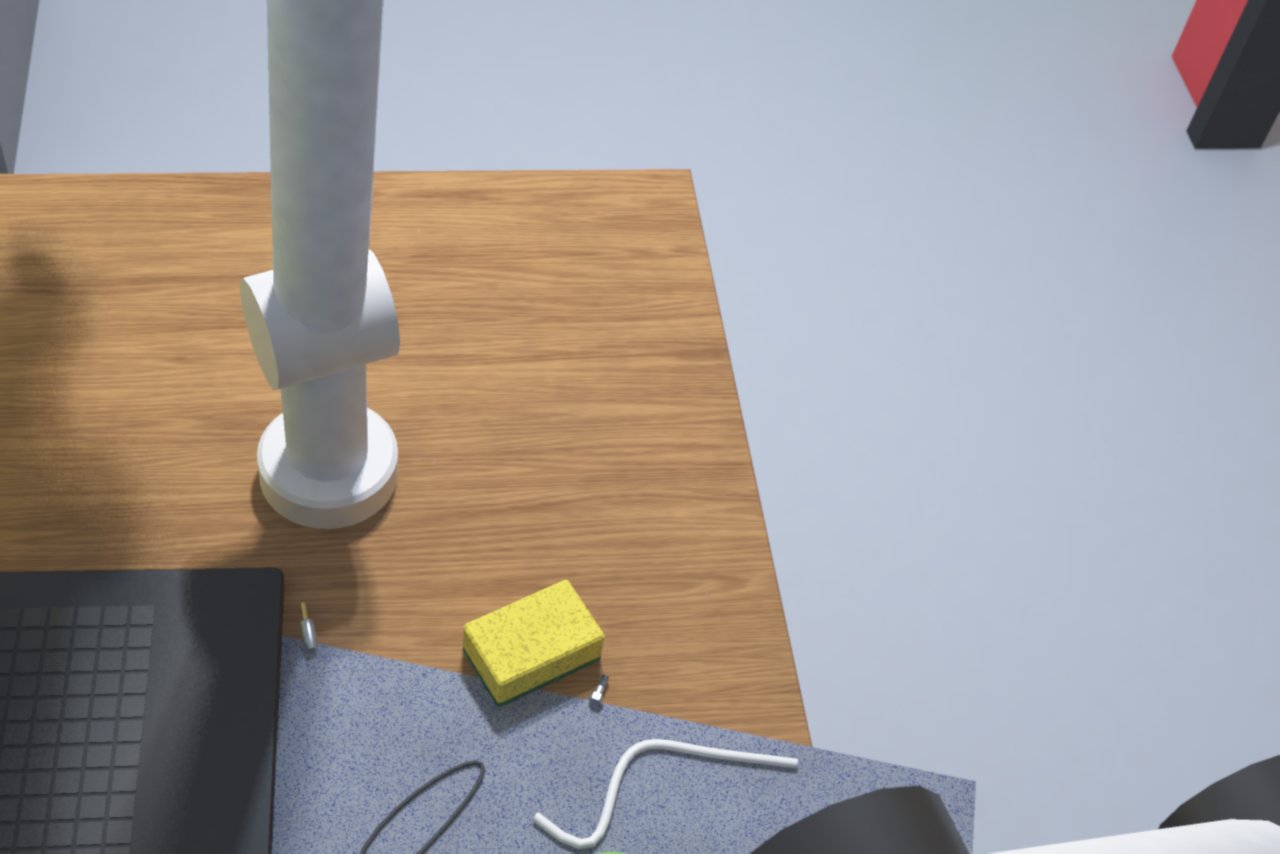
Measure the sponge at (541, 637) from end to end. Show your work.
True size ≈ 9.5 cm
Endpoints: (474, 669), (591, 615)
Size in the image = √((591 − 474)² + (669 − 615)²) = 129 px
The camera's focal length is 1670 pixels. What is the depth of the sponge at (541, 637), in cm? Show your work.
Distance from the camera = focal length × true size ÷ size in the image = 1670 × 9.5 ÷ 129 = 123.0 cm
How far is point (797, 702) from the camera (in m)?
1.255
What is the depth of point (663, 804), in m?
1.191
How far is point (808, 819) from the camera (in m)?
0.647
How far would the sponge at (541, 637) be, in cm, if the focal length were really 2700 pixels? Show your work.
Distance from the camera = focal length × true size ÷ size in the image = 2700 × 9.5 ÷ 129 = 198.8 cm
